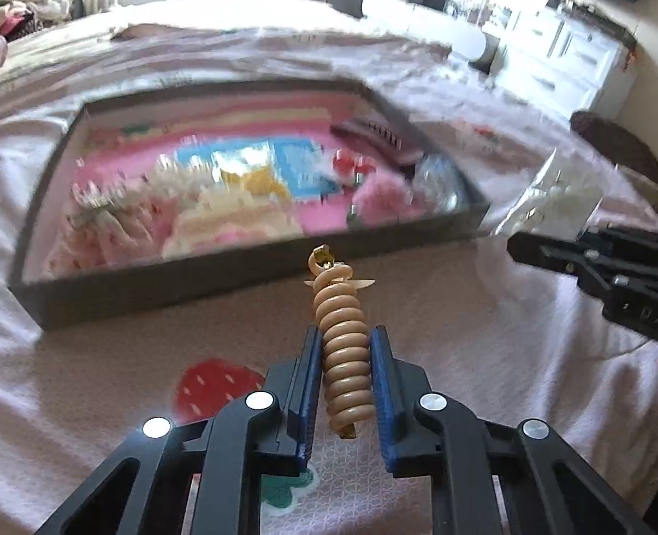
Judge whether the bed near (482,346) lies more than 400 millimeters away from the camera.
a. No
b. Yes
a. No

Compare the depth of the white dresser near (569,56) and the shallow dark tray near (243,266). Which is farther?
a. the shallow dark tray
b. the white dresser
b. the white dresser

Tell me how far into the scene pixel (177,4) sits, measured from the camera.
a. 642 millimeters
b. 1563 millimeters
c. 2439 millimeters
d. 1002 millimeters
d. 1002 millimeters

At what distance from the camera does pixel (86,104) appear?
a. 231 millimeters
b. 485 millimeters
a. 231 millimeters

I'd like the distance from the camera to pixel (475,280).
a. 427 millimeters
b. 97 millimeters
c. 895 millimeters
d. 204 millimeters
d. 204 millimeters

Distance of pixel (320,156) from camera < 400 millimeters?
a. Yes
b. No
a. Yes

